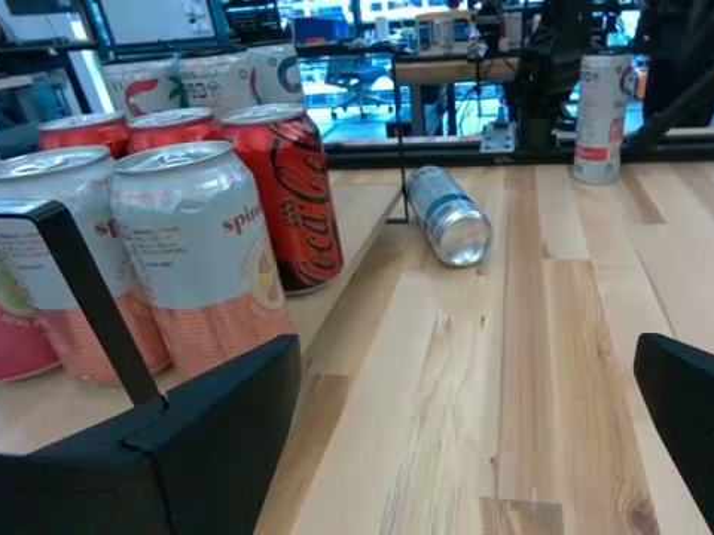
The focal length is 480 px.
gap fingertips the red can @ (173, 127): 27 centimetres.
